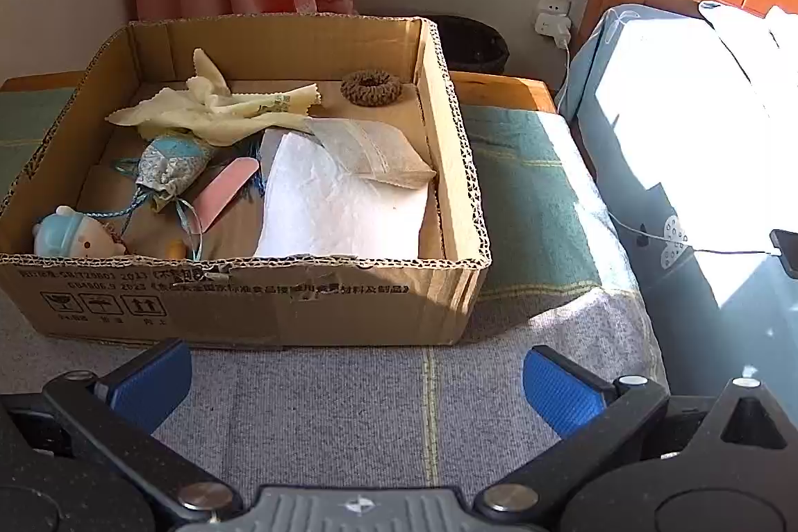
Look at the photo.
Moving the small doll toward the scrunchie: is that a move to the left or to the right in this view? right
Along the horizontal axis of the image, is the beige pouch left or right of the yellow cloth seen at column 217, row 108? right
With the scrunchie as the destination, does the small doll travel closer to the camera or farther from the camera? farther
